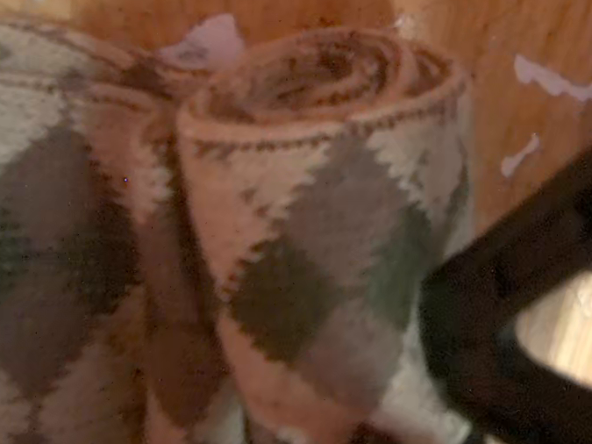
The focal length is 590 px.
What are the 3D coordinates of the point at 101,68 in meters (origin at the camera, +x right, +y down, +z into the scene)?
(-0.027, -0.021, 0.088)

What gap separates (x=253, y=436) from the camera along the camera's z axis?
0.089 m

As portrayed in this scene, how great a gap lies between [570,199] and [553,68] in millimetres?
60

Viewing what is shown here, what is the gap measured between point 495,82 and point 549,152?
0.066 ft

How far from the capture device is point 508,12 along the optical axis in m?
0.098

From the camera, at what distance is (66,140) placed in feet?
0.273

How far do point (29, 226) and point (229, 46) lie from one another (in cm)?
3.5

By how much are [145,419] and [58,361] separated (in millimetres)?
16

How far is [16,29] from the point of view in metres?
0.086

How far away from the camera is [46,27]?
0.086 metres

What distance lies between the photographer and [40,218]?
8.4 centimetres

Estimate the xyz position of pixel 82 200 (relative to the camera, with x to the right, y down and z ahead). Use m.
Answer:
(-0.027, -0.004, 0.086)

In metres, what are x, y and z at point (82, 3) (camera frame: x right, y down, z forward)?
(-0.029, -0.029, 0.086)

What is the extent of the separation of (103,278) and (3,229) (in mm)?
14

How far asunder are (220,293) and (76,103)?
30 millimetres

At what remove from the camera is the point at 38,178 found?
83 millimetres

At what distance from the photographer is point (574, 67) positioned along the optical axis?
0.105m

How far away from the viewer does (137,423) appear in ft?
0.328
